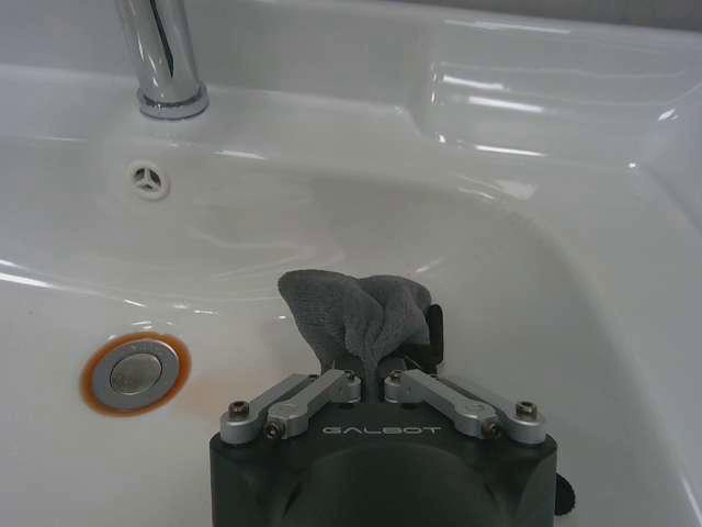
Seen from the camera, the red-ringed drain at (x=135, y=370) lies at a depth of thirty centimetres.
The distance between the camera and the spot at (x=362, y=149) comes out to twenty-nine centimetres.
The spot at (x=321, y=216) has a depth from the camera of twenty-nine centimetres.
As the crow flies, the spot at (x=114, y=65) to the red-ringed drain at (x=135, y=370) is twenty-three centimetres.
